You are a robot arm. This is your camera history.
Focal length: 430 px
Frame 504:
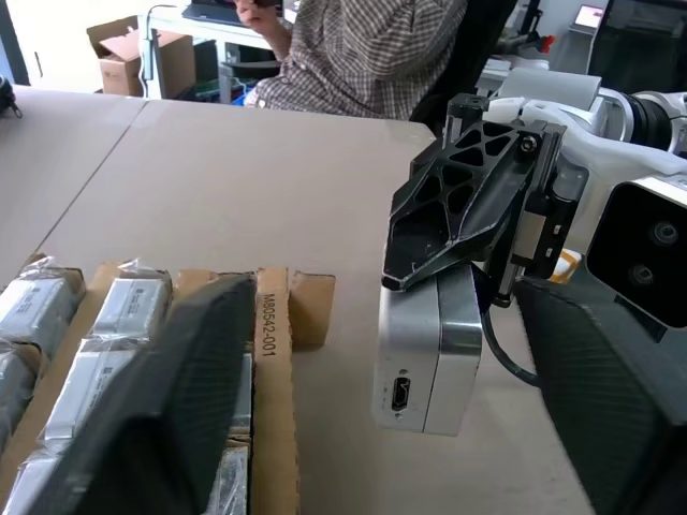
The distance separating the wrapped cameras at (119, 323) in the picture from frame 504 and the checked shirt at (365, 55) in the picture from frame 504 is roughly 30.2 inches.
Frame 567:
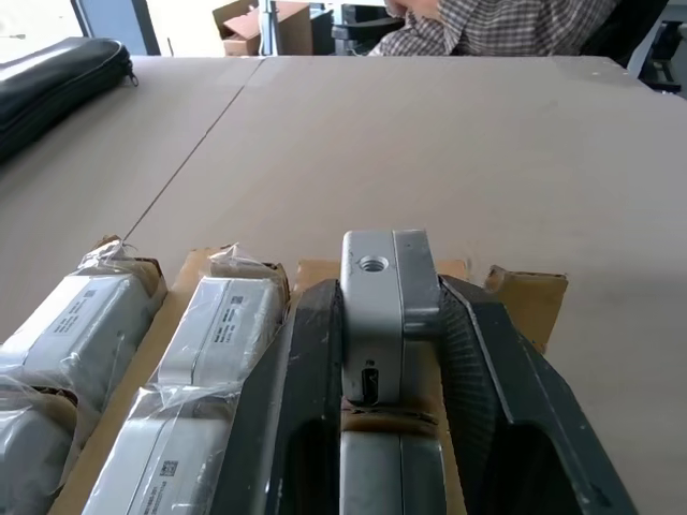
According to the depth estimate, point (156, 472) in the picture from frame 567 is 3.3 inches from the camera.
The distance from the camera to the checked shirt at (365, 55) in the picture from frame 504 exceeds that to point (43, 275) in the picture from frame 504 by 23.9 inches.
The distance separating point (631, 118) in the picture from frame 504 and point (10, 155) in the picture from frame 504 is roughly 19.0 inches.
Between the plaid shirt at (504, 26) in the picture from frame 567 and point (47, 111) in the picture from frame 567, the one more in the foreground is point (47, 111) in the picture from frame 567.
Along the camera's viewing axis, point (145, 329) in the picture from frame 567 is 5.2 inches out.
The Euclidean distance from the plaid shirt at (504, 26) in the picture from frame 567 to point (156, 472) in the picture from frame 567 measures 32.0 inches.
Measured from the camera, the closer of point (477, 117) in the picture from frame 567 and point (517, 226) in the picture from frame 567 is point (517, 226) in the picture from frame 567.
